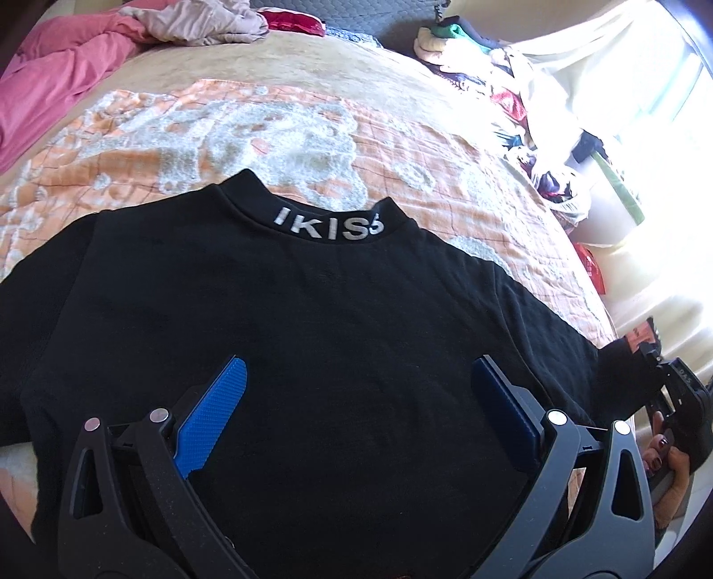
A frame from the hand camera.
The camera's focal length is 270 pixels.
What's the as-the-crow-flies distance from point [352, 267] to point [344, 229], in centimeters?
About 3.2cm, straight-line.
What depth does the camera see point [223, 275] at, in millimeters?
Estimated at 159mm.
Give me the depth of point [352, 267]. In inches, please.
The depth is 7.9in.
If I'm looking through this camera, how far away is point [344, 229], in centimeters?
Close to 21.0cm.
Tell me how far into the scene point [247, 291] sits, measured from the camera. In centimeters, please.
I'd estimate 16.1cm.
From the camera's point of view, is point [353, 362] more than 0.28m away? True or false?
False
